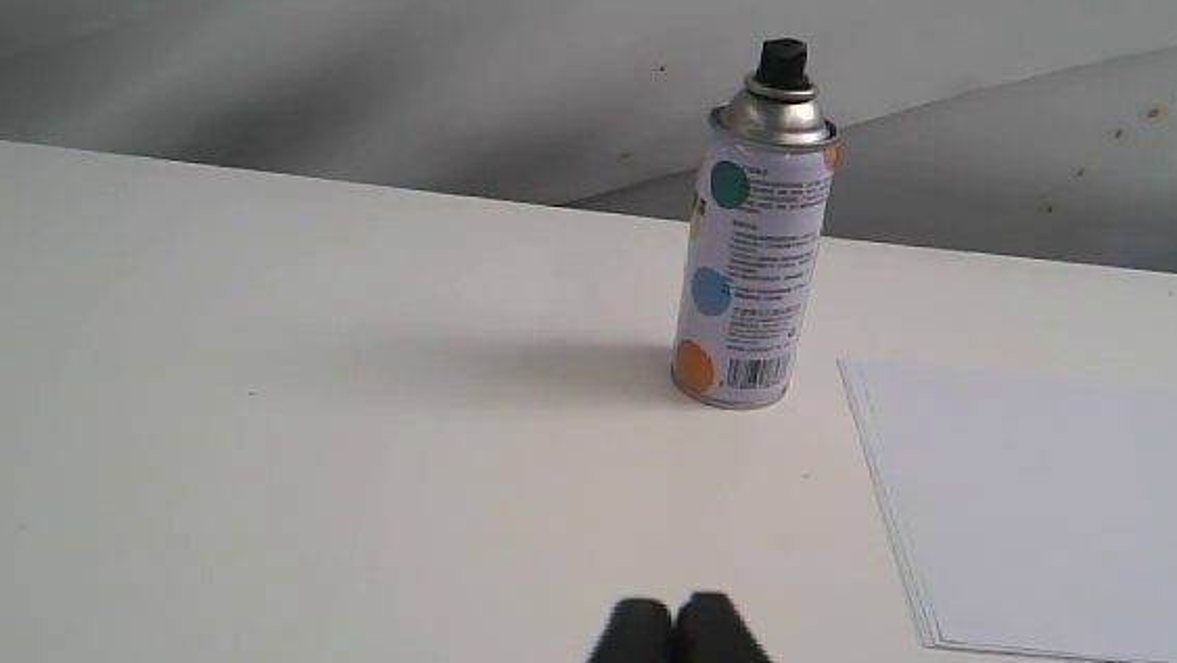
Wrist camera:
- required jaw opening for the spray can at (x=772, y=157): 5.8 cm
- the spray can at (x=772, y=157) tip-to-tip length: 16.9 cm
